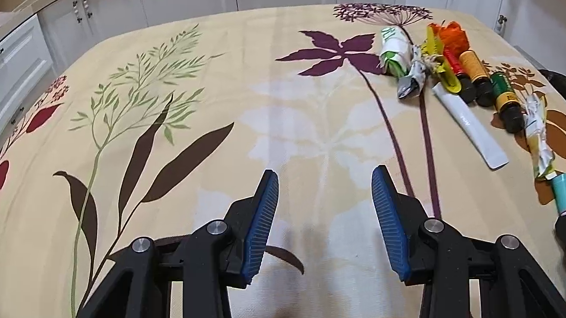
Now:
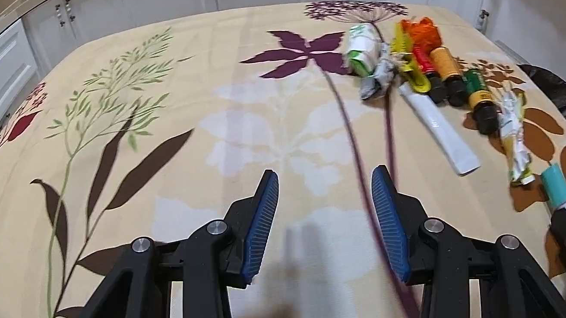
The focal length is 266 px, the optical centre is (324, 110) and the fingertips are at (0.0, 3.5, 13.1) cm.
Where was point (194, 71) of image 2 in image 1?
[227, 67]
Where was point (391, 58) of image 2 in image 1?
[423, 59]
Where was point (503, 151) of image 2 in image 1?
[529, 149]
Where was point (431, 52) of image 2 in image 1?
[460, 55]
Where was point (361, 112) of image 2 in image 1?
[398, 110]
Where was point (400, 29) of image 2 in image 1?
[431, 32]
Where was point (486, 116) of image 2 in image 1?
[512, 116]
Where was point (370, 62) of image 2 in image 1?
[405, 63]
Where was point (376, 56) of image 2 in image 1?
[409, 58]
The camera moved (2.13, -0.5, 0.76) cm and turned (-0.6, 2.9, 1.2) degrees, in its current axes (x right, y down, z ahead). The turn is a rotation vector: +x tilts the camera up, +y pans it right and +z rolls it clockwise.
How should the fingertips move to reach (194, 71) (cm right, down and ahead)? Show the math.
In image 1: (227, 67)
Lens distortion: too large to triangulate
Estimated depth: about 25.9 cm
Right of the camera: about -14.0 cm
Down from the camera: about -4.2 cm
Offset = (right, down, depth) - fingertips = (-14.0, -4.2, 25.9) - (0.0, 3.5, 13.1) = (-14.0, -7.7, 12.8) cm
Between the fingers? no
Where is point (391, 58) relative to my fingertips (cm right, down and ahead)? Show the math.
In image 1: (423, 59)
Lens distortion: too large to triangulate
Estimated depth: about 23.6 cm
Right of the camera: about 6.2 cm
Down from the camera: about -4.8 cm
Offset = (right, down, depth) - fingertips = (6.2, -4.8, 23.6) - (0.0, 3.5, 13.1) = (6.2, -8.3, 10.5) cm
Between the fingers? no
